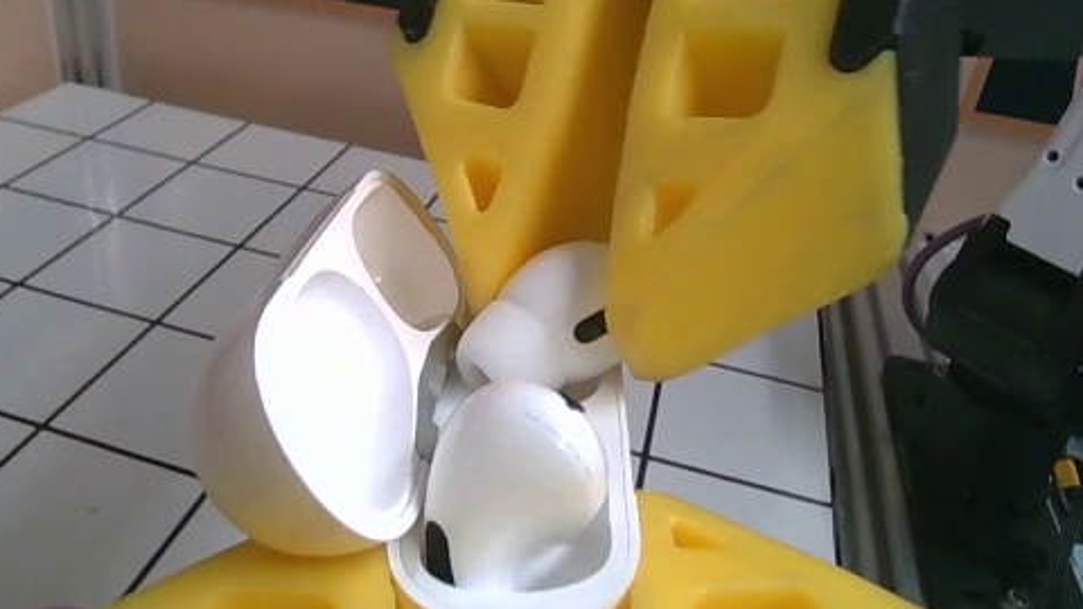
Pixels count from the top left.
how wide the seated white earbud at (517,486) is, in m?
Looks like 0.016 m.
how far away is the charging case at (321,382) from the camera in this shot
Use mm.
Estimated at 74 mm.
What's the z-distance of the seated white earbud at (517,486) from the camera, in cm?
The camera is 7.4 cm from the seated white earbud at (517,486).
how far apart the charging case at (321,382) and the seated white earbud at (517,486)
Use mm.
My estimate is 18 mm.
